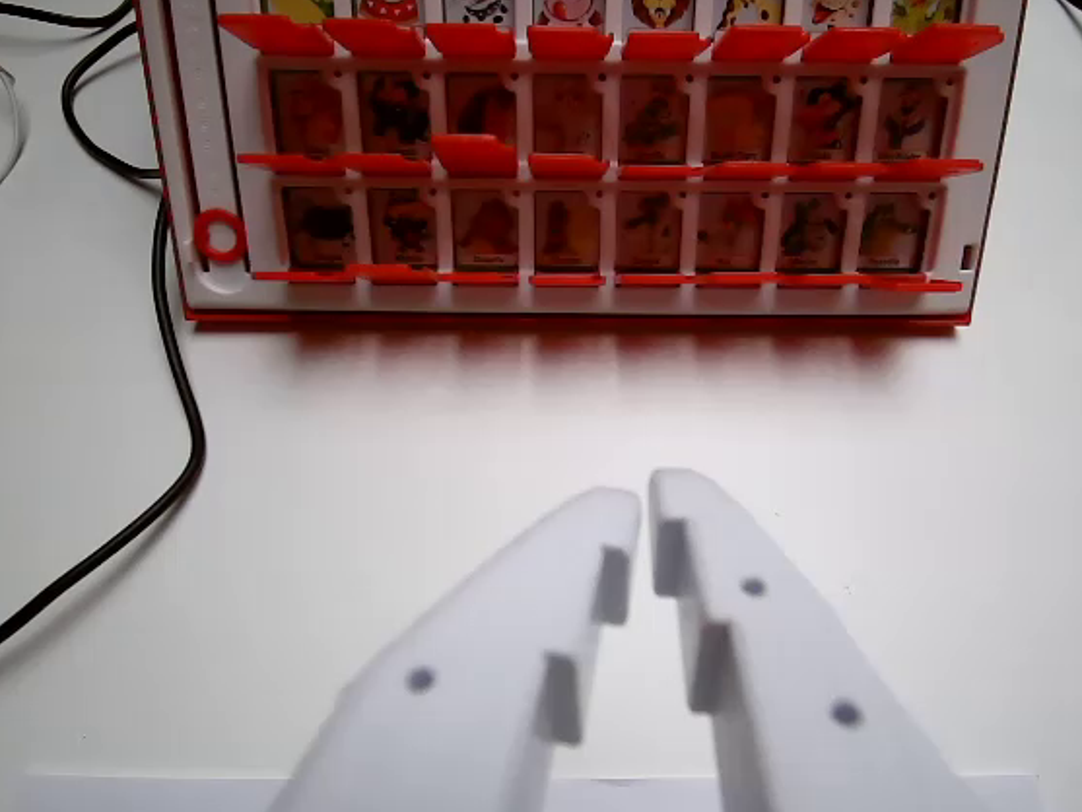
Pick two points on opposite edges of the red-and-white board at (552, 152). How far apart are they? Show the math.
Actual span ≈ 30.6 cm
Edge pixels: (158, 152), (1001, 152)
Span in the image = 1001 − 158 = 843 px
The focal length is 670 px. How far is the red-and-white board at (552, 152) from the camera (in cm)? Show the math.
Distance = focal length × actual span ÷ span in the image = 670 × 30.6 ÷ 843 = 24.3 cm
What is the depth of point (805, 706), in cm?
6.1
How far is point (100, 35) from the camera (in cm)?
36.3
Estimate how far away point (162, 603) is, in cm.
21.6
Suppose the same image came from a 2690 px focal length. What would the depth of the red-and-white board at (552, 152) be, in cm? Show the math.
Distance = focal length × actual span ÷ span in the image = 2690 × 30.6 ÷ 843 = 97.6 cm
